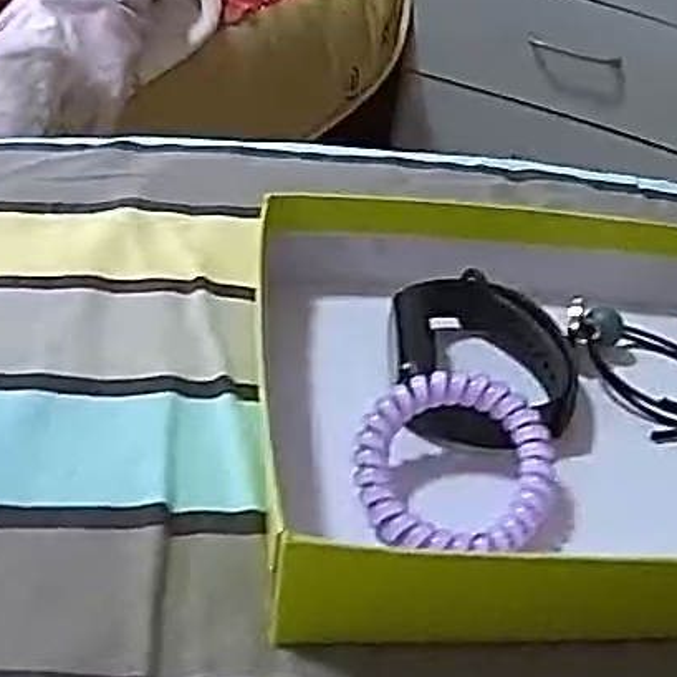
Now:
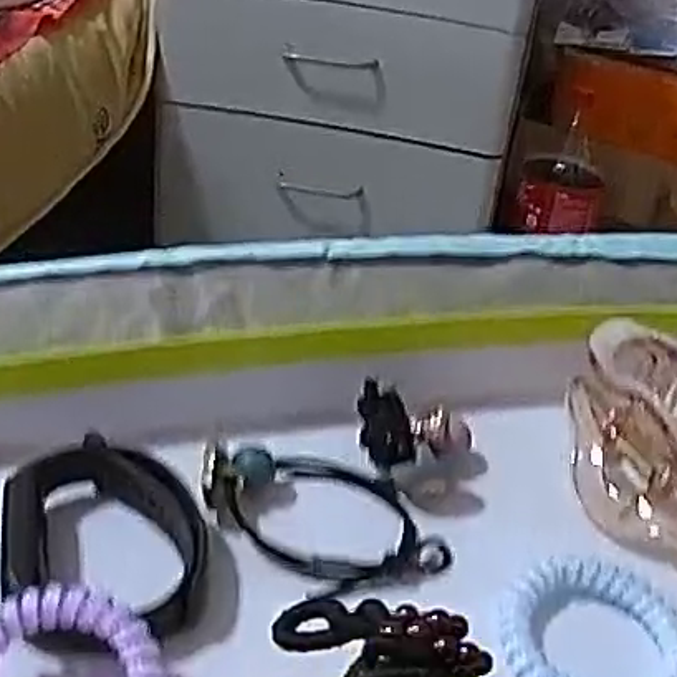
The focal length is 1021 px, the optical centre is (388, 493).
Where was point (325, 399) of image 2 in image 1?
[657, 291]
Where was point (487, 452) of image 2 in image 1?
out of view
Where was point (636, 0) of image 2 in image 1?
out of view
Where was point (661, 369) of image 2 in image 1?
out of view
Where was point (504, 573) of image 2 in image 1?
out of view
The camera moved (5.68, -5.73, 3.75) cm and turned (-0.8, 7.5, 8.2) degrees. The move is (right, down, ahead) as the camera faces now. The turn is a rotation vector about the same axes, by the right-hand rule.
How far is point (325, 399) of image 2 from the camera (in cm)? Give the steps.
Same point in image 1: (657, 291)
Lens distortion: too large to triangulate
Depth ≈ 31.8 cm
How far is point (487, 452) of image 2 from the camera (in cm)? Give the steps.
Same point in image 1: out of view, so can't triangulate
Depth ≈ 32.1 cm
